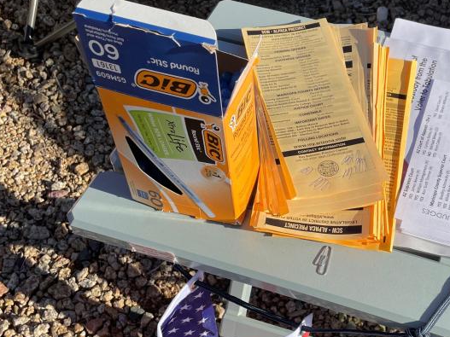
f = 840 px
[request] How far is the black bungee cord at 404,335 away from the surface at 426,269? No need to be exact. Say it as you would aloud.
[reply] Seven centimetres
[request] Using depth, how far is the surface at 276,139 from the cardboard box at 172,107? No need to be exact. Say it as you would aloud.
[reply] Sixteen centimetres
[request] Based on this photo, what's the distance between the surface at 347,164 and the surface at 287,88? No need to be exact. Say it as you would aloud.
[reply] Eleven centimetres
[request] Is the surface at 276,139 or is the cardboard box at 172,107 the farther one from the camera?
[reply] The surface at 276,139
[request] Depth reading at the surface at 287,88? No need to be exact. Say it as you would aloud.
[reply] Ninety centimetres
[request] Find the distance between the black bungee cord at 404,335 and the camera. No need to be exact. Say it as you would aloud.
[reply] Eighty centimetres
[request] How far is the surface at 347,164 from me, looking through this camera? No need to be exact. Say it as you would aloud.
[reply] Eighty-five centimetres
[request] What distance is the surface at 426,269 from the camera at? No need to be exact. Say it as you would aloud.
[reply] Eighty-three centimetres
